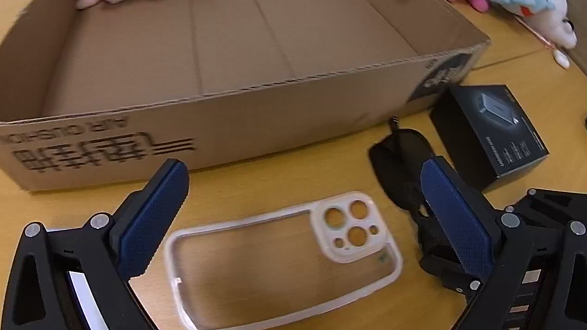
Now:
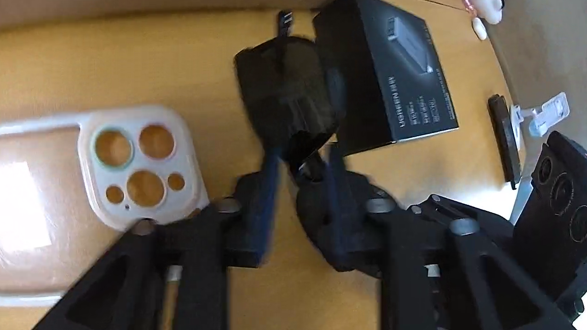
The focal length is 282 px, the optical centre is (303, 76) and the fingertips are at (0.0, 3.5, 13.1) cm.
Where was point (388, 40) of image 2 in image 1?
[481, 113]
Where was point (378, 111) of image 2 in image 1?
[486, 161]
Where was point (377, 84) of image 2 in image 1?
[480, 145]
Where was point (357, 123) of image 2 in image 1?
[482, 171]
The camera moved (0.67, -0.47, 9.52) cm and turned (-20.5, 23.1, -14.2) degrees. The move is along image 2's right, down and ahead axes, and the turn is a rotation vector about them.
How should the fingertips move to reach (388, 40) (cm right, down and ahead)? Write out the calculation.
Same point in image 1: (481, 113)
Lens distortion: too large to triangulate
Estimated depth ≈ 17.1 cm
Right of the camera ≈ 5.4 cm
Down from the camera ≈ -2.2 cm
From the fingertips = (right, down, depth) - fingertips = (5.4, -2.2, 17.1) - (0.0, 3.5, 13.1) = (5.4, -5.7, 4.0) cm
Between the fingers? no
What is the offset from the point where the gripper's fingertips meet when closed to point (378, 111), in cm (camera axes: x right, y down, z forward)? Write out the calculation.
Same point in image 1: (486, 161)
Lens distortion: too large to triangulate
Estimated depth ≈ 15.2 cm
Right of the camera ≈ 4.2 cm
Down from the camera ≈ 1.9 cm
From the fingertips = (right, down, depth) - fingertips = (4.2, 1.9, 15.2) - (0.0, 3.5, 13.1) = (4.2, -1.6, 2.1) cm
Between the fingers? no
